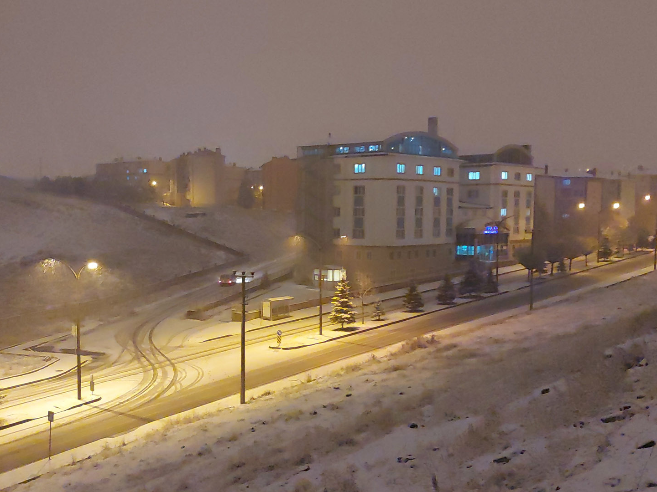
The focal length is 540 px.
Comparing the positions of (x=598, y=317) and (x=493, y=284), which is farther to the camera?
(x=493, y=284)

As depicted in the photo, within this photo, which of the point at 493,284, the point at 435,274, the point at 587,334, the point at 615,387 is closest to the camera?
the point at 615,387

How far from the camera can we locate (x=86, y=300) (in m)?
48.0

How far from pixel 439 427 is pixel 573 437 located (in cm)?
397

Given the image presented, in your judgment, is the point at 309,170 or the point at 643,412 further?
the point at 309,170

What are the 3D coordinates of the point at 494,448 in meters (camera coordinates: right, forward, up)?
(3.24, 10.79, -3.98)

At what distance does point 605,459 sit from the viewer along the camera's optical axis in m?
8.54

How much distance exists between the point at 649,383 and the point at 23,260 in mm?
58110

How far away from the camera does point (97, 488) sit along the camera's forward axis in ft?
44.1

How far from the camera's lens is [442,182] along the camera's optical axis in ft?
215

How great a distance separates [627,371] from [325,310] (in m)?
35.6

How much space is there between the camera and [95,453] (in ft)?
59.2

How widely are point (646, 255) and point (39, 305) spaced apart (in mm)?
72232

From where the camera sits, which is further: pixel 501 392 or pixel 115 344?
pixel 115 344

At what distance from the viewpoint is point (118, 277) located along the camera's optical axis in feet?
182

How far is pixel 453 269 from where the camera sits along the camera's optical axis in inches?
2638

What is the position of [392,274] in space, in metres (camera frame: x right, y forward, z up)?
(7.00, 60.25, -3.10)

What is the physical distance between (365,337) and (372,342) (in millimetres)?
1866

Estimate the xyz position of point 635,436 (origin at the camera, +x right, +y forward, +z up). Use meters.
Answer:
(5.01, 9.12, -3.12)

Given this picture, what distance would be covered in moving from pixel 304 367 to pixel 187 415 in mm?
9316

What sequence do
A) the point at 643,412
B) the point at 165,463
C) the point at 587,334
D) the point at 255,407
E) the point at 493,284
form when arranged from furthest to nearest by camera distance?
the point at 493,284, the point at 587,334, the point at 255,407, the point at 165,463, the point at 643,412

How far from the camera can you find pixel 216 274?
62.2m

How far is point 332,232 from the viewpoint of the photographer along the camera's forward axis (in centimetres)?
6226
